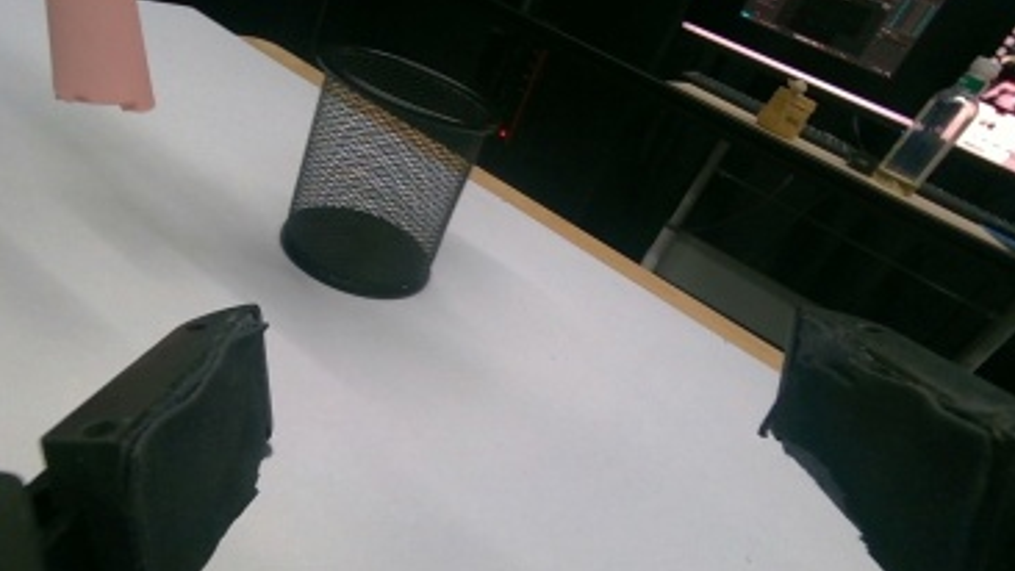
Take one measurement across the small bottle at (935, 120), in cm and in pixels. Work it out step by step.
Actual span ≈ 7.7 cm
Edges: (921, 109), (956, 136)
Span in pixels = √((956 − 921)² + (136 − 109)²) = 44 px
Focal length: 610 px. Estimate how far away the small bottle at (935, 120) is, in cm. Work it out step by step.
Depth = focal length × actual span / span in pixels = 610 × 7.7 / 44 = 106.8 cm
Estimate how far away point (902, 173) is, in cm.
114.1
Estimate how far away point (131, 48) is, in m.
0.204
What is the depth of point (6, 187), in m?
0.264
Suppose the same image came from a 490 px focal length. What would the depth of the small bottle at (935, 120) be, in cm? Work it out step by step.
Depth = focal length × actual span / span in pixels = 490 × 7.7 / 44 = 85.8 cm
